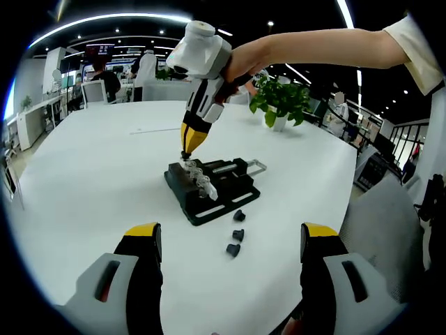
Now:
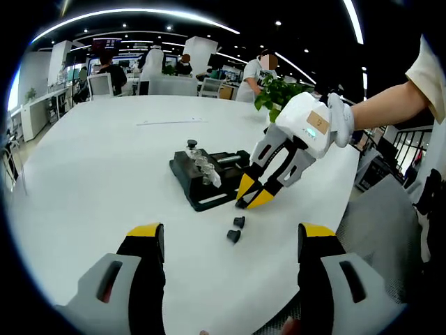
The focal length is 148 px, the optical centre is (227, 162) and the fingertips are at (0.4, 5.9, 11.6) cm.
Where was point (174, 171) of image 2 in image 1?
[169, 183]
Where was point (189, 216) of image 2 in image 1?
[186, 230]
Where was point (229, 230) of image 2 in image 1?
[228, 244]
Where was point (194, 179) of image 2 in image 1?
[190, 193]
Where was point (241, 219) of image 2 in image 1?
[240, 232]
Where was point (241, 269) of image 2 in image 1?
[240, 279]
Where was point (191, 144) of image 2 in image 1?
[185, 156]
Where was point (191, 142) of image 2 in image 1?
[185, 154]
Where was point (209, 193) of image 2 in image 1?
[206, 206]
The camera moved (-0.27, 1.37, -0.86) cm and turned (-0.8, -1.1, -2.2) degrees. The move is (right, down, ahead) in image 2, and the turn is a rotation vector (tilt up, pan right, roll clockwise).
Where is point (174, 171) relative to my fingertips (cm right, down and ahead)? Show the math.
In image 1: (169, 183)
Lens distortion: small
With the camera's turn undone = (169, 183) rotated by (0.8, 1.1, 2.2) degrees = (172, 179)
Parallax in y = 179 − 171 = 8 px, too small to triangulate
Estimated depth ≈ 26.8 cm
Right of the camera ≈ -10.1 cm
Down from the camera ≈ 1.6 cm
Offset = (right, down, depth) − fingertips = (-10.1, 1.6, 26.8) − (0.4, 5.9, 11.6) = (-10.5, -4.3, 15.2) cm
Would closing now pinch that exact spot? no
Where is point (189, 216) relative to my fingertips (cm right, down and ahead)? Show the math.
In image 1: (186, 230)
Lens distortion: too large to triangulate
Estimated depth ≈ 20.1 cm
Right of the camera ≈ -5.5 cm
Down from the camera ≈ 7.9 cm
Offset = (right, down, depth) − fingertips = (-5.5, 7.9, 20.1) − (0.4, 5.9, 11.6) = (-5.9, 2.0, 8.5) cm
Would closing now pinch that exact spot? no
